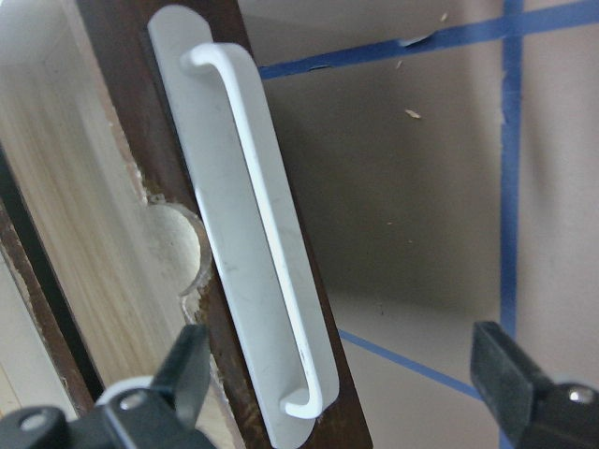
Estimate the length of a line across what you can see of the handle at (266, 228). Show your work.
Actual span ≈ 15.3 cm
Endpoints: (212, 43), (320, 412)
Span in the image = sqrt((320 - 212)^2 + (412 - 43)^2) = 384 px
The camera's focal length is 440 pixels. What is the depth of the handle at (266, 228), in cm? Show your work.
Depth = focal length * actual span / span in the image = 440 * 15.3 / 384 = 17.5 cm
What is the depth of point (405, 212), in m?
0.297
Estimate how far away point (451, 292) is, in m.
0.293
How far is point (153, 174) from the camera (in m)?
0.170
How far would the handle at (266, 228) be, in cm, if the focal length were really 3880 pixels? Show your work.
Depth = focal length * actual span / span in the image = 3880 * 15.3 / 384 = 154.6 cm
